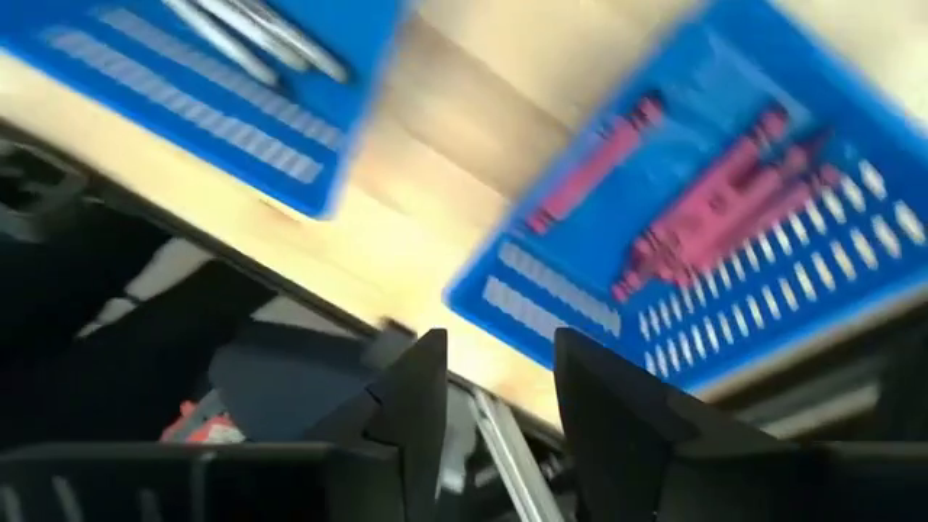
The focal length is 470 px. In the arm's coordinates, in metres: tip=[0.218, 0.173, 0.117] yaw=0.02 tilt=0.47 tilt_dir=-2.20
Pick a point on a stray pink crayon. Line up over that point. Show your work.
Stray pink crayon: at (645, 116)
Going straight down, the gripper lands at: (573, 119)
Gap right in the picture ≈ 0.028 m
Gap up in the picture ≈ 0.005 m
Picture right, in the arm's axes = (cos(yaw), sin(yaw)) = (cos(0.02), sin(0.02)) = (1.000, 0.020)
Picture up, in the arm's axes = (-sin(yaw), cos(yaw)) = (-0.020, 1.000)
Move = gap right * picture right + gap up * picture up = 0.028 * (1.000, 0.020) + 0.005 * (-0.020, 1.000) = (0.028, 0.006) m
Target = tip + move = (0.218, 0.173) + (0.028, 0.006) = (0.246, 0.179) m
Length of the move = sqrt(0.028^2 + 0.006^2) = 0.029 m
Lined up before moving (within 0.02 m)? 0.029 >= 0.02, so no
